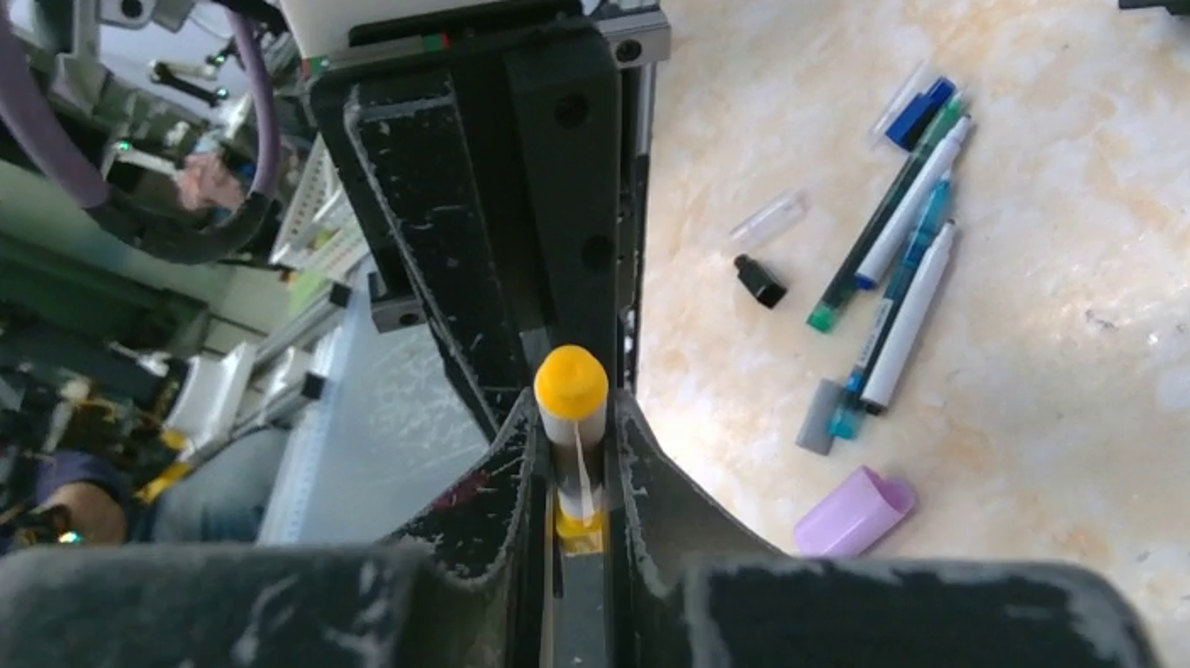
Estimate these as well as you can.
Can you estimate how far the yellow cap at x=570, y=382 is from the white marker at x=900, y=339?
~8.4 in.
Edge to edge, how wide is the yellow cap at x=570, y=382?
~0.4 in.
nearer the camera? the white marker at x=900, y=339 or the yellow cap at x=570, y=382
The yellow cap.
